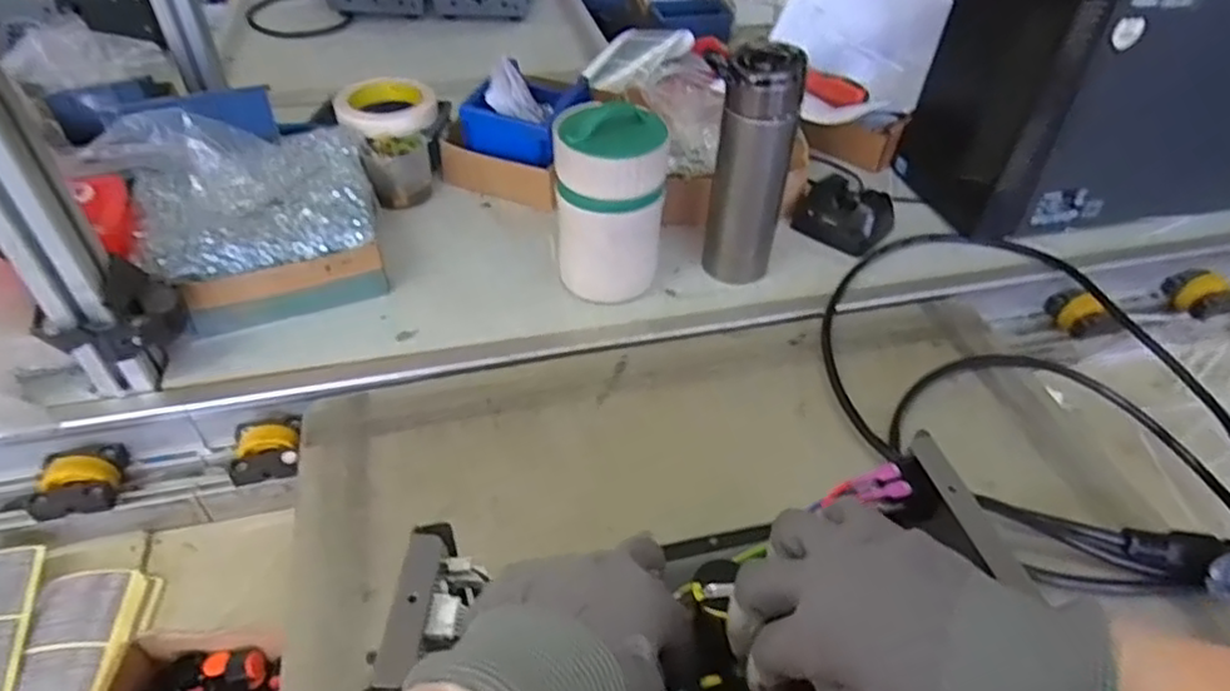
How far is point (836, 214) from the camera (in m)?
0.721
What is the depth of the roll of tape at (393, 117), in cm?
78.9
